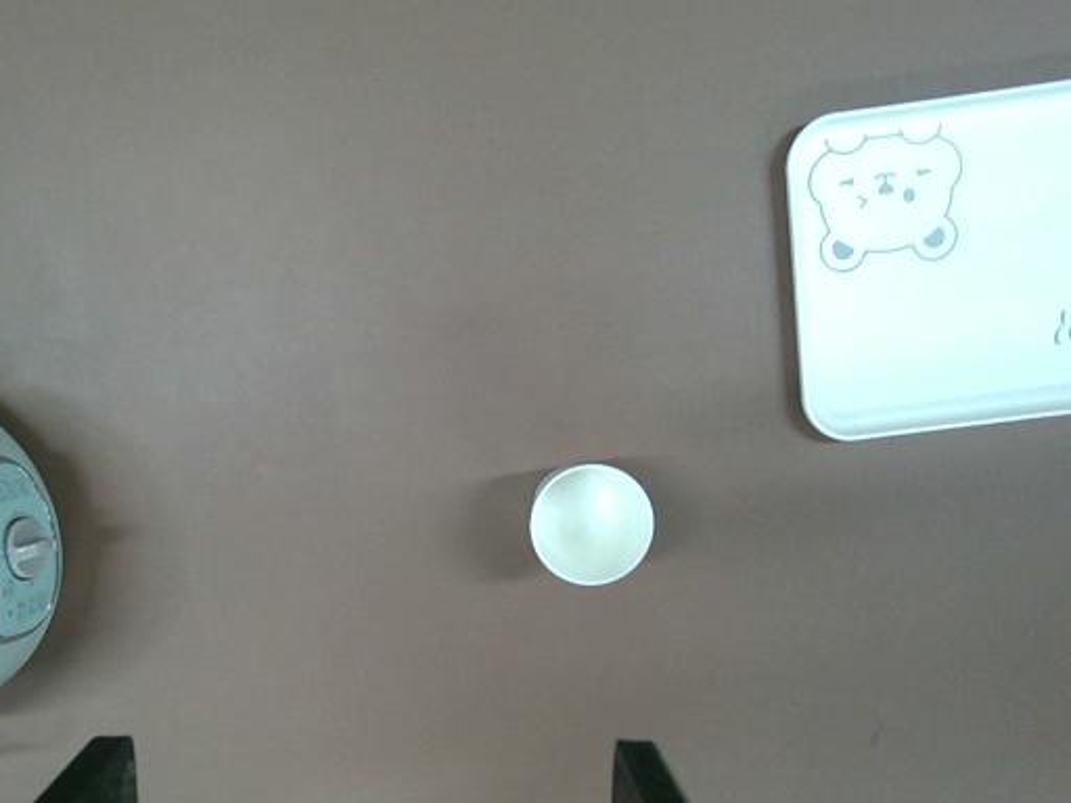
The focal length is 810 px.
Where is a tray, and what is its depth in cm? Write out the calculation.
Pixel: (942, 208)
Edges: (934, 100), (957, 426)
Size in pixels = sqrt((957 - 934)^2 + (426 - 100)^2) = 327 px
True size: about 22.2 cm
Distance = focal length * true size / size in pixels = 810 * 22.2 / 327 = 55.0 cm
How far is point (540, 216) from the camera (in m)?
0.56
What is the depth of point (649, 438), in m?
0.58
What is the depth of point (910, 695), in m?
0.60
